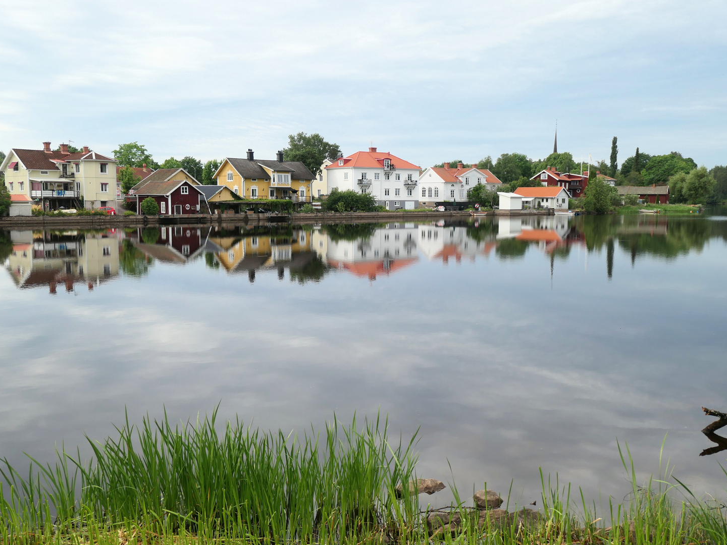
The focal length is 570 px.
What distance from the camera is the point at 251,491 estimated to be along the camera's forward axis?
13.8ft

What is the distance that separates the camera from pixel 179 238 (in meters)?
39.5

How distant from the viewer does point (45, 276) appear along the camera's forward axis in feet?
67.7

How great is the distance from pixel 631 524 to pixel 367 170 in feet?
243

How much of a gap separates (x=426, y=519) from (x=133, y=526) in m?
2.17

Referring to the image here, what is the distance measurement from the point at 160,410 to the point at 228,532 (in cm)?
435

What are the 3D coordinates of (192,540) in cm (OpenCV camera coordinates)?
(-121, 191, 408)

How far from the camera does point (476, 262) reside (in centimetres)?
2603

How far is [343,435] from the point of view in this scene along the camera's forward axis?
709 cm

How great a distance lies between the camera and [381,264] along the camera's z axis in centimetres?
2526

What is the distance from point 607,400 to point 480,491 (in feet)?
12.0

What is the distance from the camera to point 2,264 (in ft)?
78.2

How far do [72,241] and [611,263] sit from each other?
3067cm

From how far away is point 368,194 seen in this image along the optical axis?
73499 mm

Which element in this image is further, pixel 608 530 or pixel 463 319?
pixel 463 319

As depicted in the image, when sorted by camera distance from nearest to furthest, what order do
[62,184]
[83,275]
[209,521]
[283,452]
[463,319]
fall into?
[209,521], [283,452], [463,319], [83,275], [62,184]

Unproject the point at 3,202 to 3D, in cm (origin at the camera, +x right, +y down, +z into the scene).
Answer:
(-3261, -638, 5191)

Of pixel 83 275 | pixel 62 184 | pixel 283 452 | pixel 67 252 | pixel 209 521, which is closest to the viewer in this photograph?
pixel 209 521

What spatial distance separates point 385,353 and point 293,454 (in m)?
6.12

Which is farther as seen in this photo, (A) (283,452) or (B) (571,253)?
(B) (571,253)

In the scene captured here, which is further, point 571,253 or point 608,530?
point 571,253

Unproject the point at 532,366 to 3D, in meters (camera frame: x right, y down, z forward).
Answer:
(2.98, 1.66, 10.09)

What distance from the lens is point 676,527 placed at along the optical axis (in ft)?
14.7
